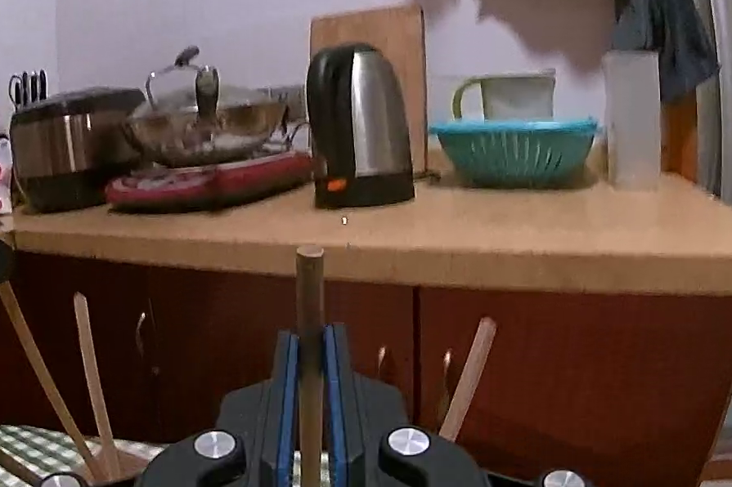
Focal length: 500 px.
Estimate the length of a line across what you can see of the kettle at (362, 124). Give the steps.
Physical size ≈ 13.9 cm
Edges: (311, 129), (406, 120)
Apparent size = √((406 - 311)² + (129 - 120)²) = 95 px
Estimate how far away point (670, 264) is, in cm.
37.1
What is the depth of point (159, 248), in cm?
63.9
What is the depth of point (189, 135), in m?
0.829
